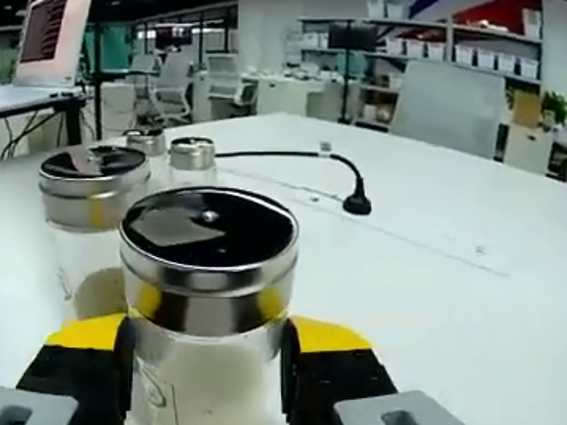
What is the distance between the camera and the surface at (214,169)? Approximately 32.2 cm.
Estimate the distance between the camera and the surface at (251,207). Approximately 10.6 cm.
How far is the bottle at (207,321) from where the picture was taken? Approximately 8.3 cm.
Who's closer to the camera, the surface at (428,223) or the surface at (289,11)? The surface at (428,223).
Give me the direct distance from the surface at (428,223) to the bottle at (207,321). Approximately 38.4 cm.
